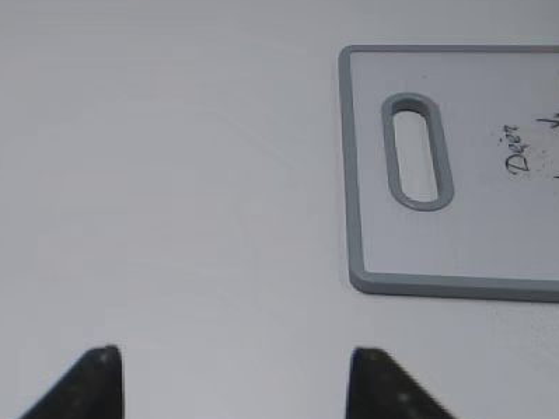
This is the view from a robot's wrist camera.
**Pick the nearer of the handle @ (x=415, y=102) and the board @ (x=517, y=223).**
The closer one is the board.

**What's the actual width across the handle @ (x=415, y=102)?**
Something like 4.0 centimetres.

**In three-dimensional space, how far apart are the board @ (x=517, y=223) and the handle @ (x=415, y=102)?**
Close to 12.0 centimetres.

